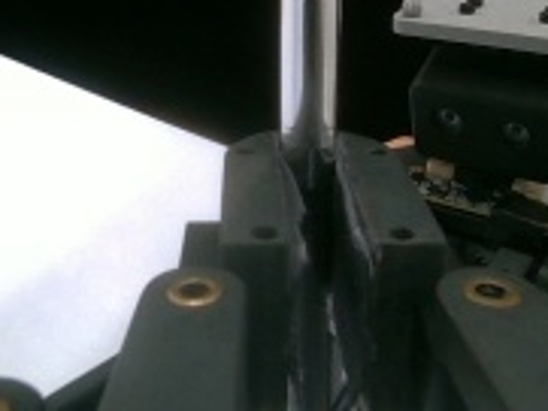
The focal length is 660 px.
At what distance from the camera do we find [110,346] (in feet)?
0.905

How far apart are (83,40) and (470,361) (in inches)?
48.14

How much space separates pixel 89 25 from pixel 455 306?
1.204 m

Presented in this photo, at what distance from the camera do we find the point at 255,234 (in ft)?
0.266

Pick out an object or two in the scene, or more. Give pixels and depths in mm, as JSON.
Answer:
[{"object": "ferrule", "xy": [307, 13], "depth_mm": 88}]

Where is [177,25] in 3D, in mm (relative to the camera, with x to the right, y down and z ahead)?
(-168, -312, 1109)

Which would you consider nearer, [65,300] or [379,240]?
[379,240]

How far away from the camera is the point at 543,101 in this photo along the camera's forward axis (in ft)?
0.573

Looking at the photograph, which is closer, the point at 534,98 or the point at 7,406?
the point at 7,406

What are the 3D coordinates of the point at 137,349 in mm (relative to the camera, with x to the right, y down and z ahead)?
(-13, 13, 62)

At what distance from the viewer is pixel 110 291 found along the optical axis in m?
0.308

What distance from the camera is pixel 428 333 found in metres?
0.075

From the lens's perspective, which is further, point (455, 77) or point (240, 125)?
point (240, 125)

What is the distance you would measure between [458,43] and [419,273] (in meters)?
0.134

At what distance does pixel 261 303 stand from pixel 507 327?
1.08 inches

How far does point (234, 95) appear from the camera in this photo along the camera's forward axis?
1.113 m

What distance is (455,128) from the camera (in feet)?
0.637

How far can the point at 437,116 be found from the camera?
0.638 ft
